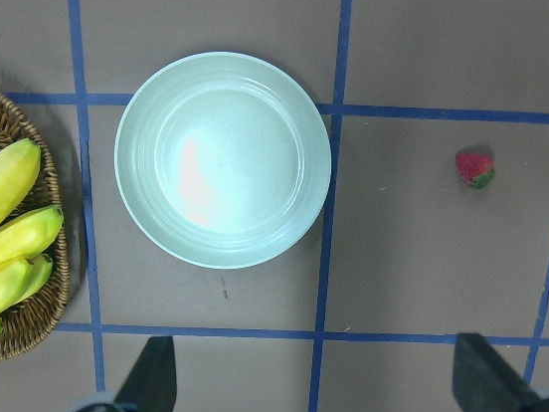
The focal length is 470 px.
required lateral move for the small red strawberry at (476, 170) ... Right
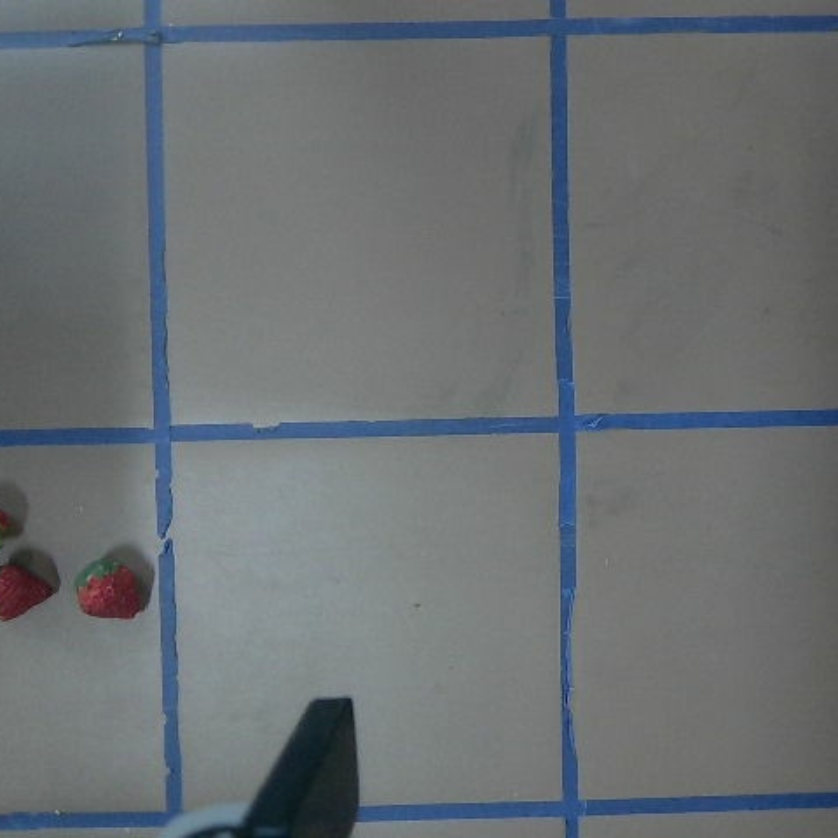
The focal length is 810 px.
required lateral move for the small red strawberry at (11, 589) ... Left
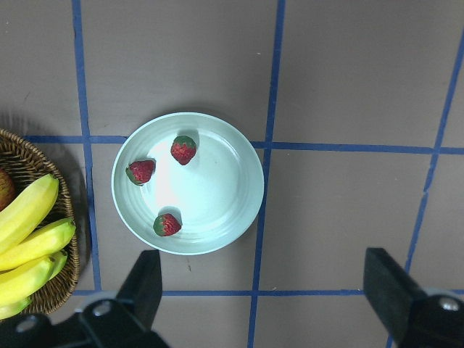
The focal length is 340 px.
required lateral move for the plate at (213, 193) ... Left
